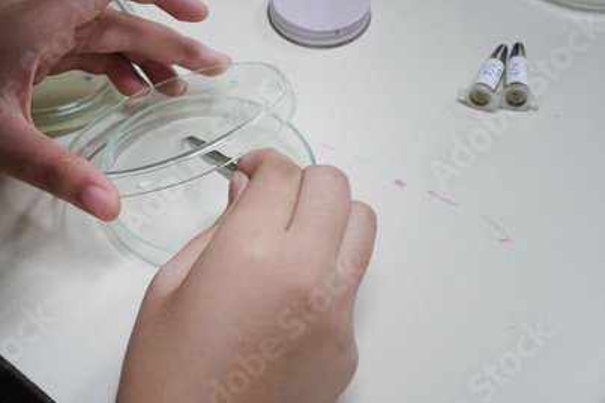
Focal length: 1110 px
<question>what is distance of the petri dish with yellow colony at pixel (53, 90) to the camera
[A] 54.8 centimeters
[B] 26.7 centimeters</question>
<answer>[A]</answer>
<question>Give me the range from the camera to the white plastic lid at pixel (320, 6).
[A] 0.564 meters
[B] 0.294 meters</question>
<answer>[A]</answer>
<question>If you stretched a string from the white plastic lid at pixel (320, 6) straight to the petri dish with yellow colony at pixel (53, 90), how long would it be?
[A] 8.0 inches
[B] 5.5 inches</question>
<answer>[B]</answer>
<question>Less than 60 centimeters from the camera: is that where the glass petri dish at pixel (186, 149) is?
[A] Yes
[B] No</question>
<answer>[A]</answer>
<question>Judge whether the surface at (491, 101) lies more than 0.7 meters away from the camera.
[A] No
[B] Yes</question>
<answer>[A]</answer>
